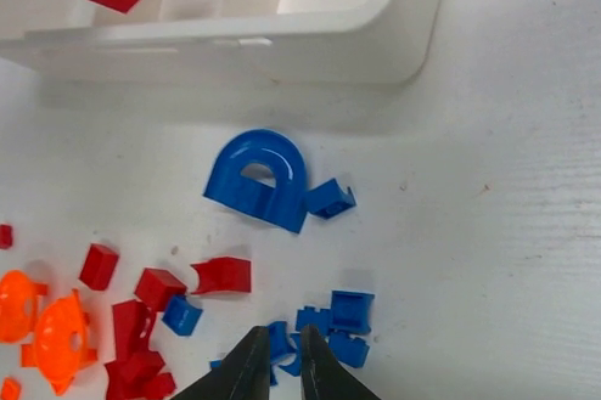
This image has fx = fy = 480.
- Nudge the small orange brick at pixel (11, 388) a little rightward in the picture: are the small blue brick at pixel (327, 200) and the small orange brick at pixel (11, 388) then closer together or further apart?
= closer together
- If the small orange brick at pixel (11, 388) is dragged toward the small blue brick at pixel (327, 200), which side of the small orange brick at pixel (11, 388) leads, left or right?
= right
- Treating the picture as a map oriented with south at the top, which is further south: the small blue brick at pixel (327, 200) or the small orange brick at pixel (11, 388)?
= the small blue brick
